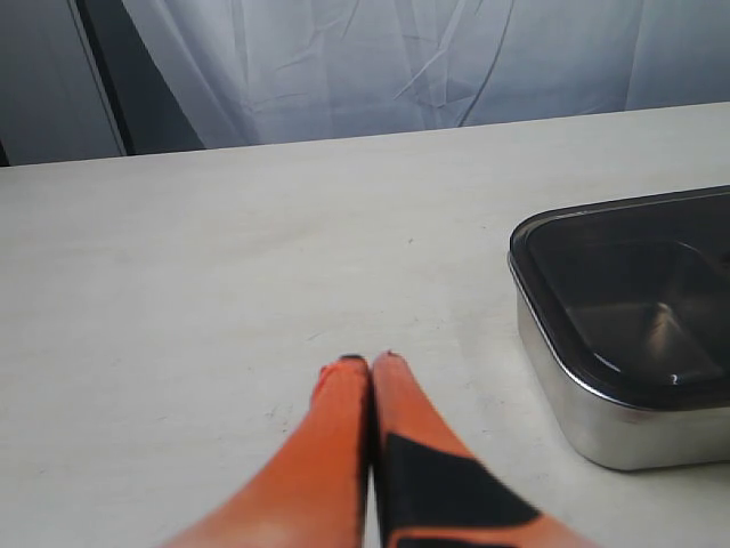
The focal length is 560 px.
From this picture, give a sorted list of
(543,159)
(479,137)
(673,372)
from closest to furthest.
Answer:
1. (673,372)
2. (543,159)
3. (479,137)

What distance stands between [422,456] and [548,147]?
595mm

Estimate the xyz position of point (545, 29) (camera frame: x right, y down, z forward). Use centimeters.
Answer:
(23.0, -27.7, 71.5)

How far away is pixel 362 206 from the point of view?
0.55 meters

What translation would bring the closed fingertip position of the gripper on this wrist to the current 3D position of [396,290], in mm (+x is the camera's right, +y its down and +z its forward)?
(24, 0, 312)

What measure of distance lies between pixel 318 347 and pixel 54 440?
0.551ft

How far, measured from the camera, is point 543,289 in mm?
316

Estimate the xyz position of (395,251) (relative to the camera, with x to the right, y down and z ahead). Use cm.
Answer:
(2.7, 0.2, 47.5)

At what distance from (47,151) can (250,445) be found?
2.622 feet

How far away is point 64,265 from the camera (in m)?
0.50

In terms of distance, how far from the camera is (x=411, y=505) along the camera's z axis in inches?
2.61

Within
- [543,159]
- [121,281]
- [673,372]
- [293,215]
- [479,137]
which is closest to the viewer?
[673,372]

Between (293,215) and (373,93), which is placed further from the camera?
(373,93)

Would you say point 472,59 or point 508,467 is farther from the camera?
point 472,59

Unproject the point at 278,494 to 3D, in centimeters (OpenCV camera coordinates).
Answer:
(-1.0, 3.0, 6.9)

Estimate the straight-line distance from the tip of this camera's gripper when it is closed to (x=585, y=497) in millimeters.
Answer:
220

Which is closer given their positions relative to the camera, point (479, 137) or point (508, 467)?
point (508, 467)

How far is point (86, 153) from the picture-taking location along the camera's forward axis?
92.9 cm

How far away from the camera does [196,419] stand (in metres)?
0.34

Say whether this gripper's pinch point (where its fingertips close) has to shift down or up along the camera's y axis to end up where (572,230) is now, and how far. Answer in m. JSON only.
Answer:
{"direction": "up", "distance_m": 0.045}

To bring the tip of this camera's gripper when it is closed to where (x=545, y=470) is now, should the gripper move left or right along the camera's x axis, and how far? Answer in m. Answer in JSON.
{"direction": "right", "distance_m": 0.095}

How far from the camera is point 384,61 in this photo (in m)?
0.73

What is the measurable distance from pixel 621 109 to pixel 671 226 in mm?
459

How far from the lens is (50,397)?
36.8 cm

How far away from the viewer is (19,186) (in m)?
0.63

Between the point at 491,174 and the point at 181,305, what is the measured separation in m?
0.33

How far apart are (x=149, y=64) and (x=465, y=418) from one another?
0.67 m
